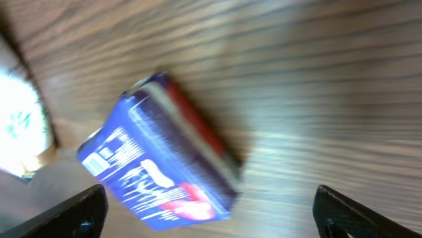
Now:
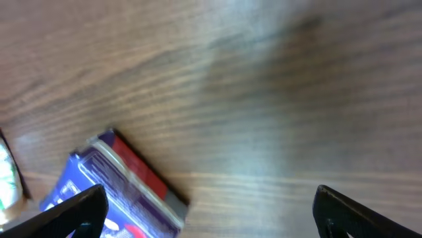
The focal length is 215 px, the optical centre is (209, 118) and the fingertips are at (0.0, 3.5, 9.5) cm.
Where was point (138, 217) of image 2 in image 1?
[196, 177]
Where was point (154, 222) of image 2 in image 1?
[214, 183]
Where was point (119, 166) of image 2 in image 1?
[175, 116]
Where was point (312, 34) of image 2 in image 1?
out of view
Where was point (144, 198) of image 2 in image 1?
[202, 156]
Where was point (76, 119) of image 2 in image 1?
[118, 59]
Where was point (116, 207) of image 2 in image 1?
[172, 163]
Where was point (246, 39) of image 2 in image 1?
out of view
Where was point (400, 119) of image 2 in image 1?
out of view
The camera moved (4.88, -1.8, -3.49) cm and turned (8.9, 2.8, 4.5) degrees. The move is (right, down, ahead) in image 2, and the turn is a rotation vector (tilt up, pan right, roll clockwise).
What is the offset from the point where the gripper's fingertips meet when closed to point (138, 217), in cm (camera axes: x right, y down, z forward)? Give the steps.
Match in image 1: (196, 177)
Lens distortion: small
Without the rotation = (196, 177) rotated by (-8.9, -2.8, -4.5) degrees = (191, 216)
Shift in x = 191 - 138 = 53 px
Pixels from centre = 191 - 209 = -18 px
Depth = (focal length · move right - pixels from centre · move ahead) / shift = (215 · 4.88 - (-18) · (-3.49)) / 53 = (1049.2 - 62.82) / 53 = 986.38 / 53 = 18.6 cm
Right of the camera = (x - centre x) · depth / focal length = (138 - 209) · 18.6 / 215 = -6.1 cm
Down from the camera = (y - centre y) · depth / focal length = (217 - 118) · 18.6 / 215 = 8.6 cm
From the fingertips = (right, down, depth) - fingertips = (-6.1, 8.6, 18.6) - (0.0, 3.5, 9.5) = (-6.1, 5.1, 9.1) cm
Between the fingers? no
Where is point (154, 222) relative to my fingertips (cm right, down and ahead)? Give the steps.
Match in image 1: (214, 183)
Lens distortion: small
Without the rotation = (214, 183) rotated by (-8.9, -2.8, -4.5) degrees = (210, 221)
Shift in x = 210 - 154 = 56 px
Pixels from centre = 210 - 209 = 1 px
Depth = (focal length · move right - pixels from centre · move ahead) / shift = (215 · 4.88 - 1 · (-3.49)) / 56 = (1049.2 - (-3.49)) / 56 = 1052.69 / 56 = 18.8 cm
Right of the camera = (x - centre x) · depth / focal length = (154 - 209) · 18.8 / 215 = -4.8 cm
Down from the camera = (y - centre y) · depth / focal length = (222 - 118) · 18.8 / 215 = 9.1 cm
From the fingertips = (right, down, depth) - fingertips = (-4.8, 9.1, 18.8) - (0.0, 3.5, 9.5) = (-4.8, 5.6, 9.3) cm
Between the fingers? no
